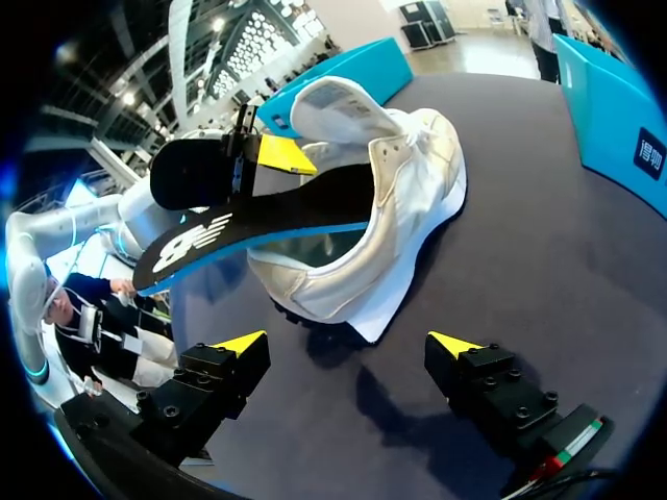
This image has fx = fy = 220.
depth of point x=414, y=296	18.8 centimetres.
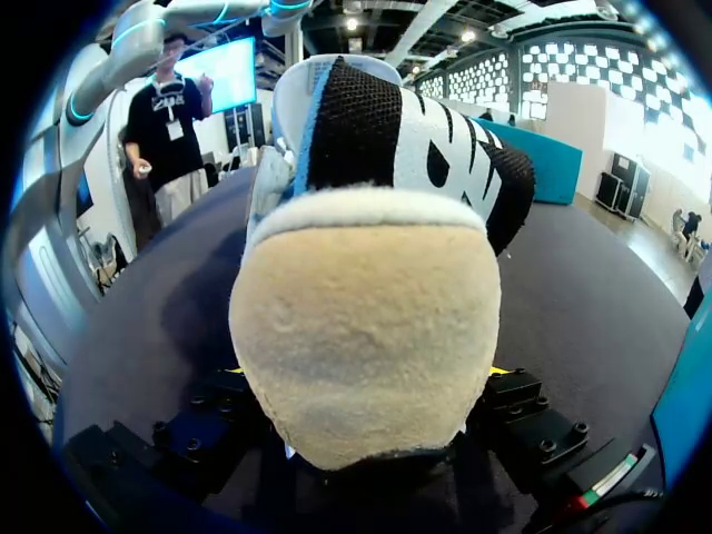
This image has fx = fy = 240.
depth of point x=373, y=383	4.7 centimetres.
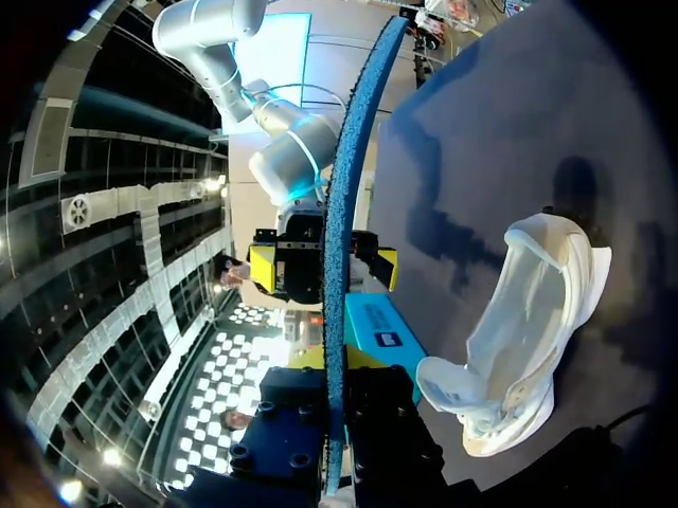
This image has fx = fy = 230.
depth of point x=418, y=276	50.1 centimetres.
